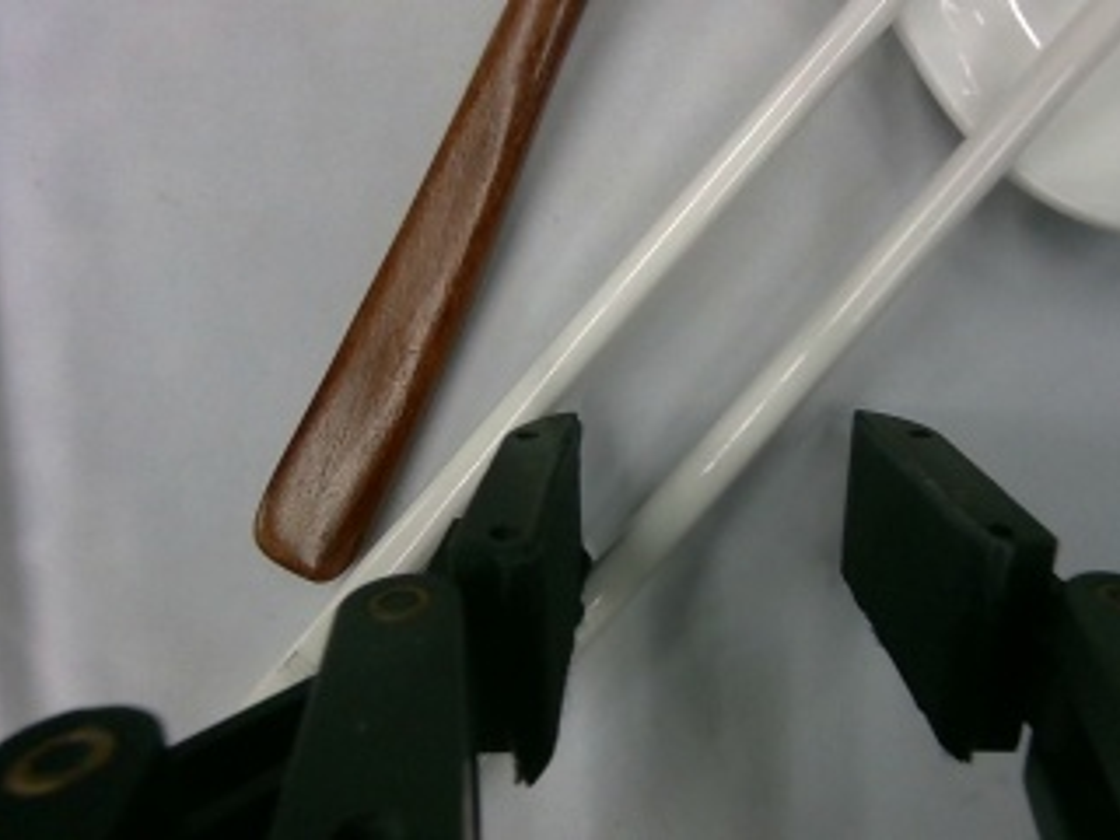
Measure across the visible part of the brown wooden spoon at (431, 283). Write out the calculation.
Real size ≈ 1.3 cm
Edges: (387, 261), (466, 300)
Size in the image = √((466 - 387)² + (300 - 261)²) = 88 px
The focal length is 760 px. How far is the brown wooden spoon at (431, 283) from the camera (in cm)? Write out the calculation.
Depth = focal length × real size / size in the image = 760 × 1.3 / 88 = 11.2 cm
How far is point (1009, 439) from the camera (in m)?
0.106
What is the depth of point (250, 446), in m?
0.119
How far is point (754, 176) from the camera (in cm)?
10.8
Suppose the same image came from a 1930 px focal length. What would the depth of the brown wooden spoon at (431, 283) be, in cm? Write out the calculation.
Depth = focal length × real size / size in the image = 1930 × 1.3 / 88 = 28.5 cm
